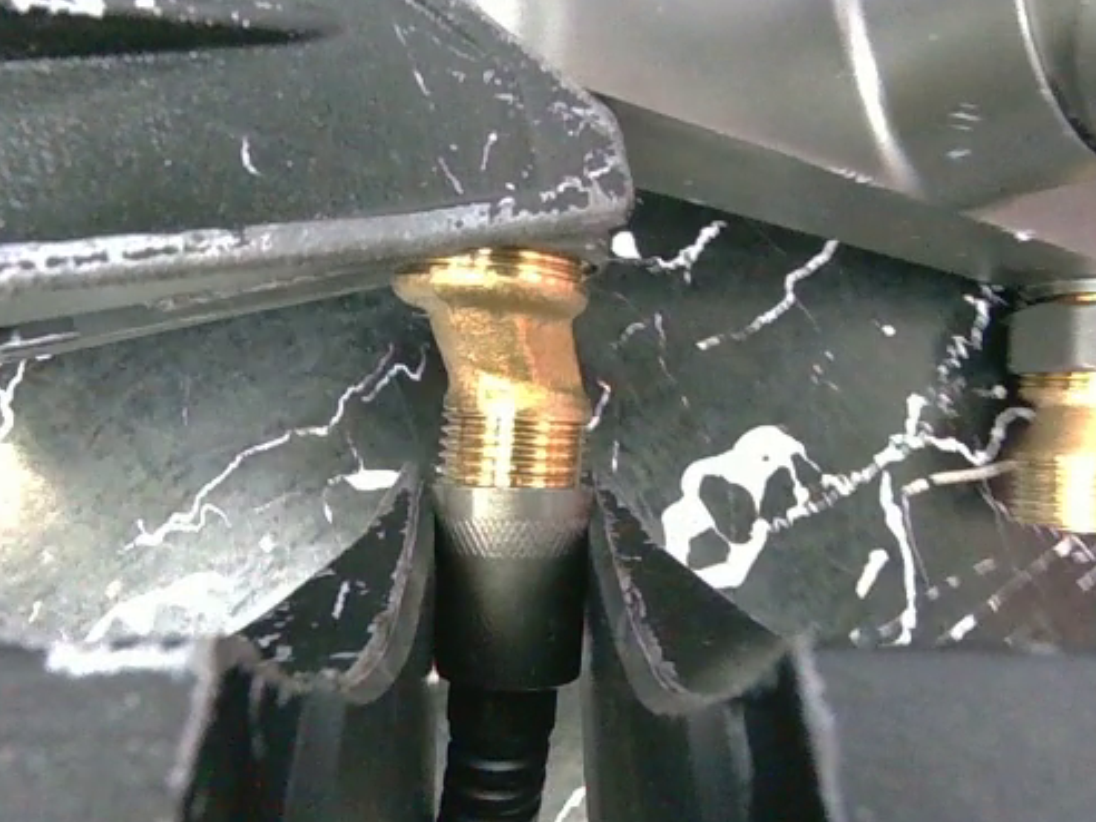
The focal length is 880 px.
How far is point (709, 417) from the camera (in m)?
0.193
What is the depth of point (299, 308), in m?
0.187
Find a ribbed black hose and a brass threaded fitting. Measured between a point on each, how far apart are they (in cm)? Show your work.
Ribbed black hose: pixel (497, 765), depth ≈ 11.0 cm
Brass threaded fitting: pixel (1070, 464), depth ≈ 17.9 cm
Offset in the image plane ≈ 12.0 cm
Depth offset = 17.9 - 11.0 = 6.9 cm
Total distance = sqrt(offset in the image plane^2 + depth offset^2) = sqrt(12.0^2 + 6.9^2) = 13.8 cm
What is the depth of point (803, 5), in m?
0.115
